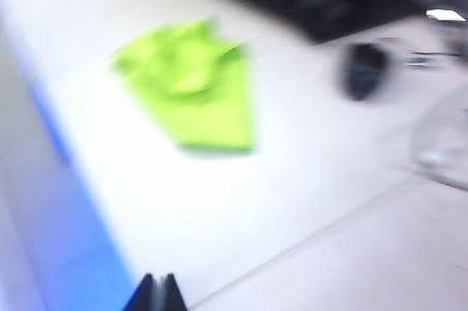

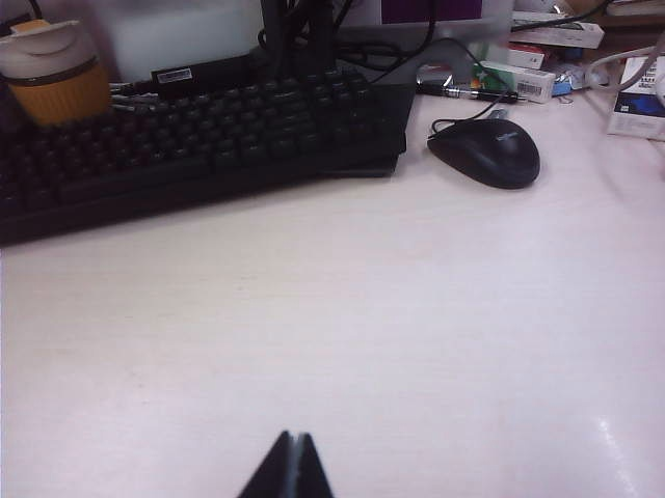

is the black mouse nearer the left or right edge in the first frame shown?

right

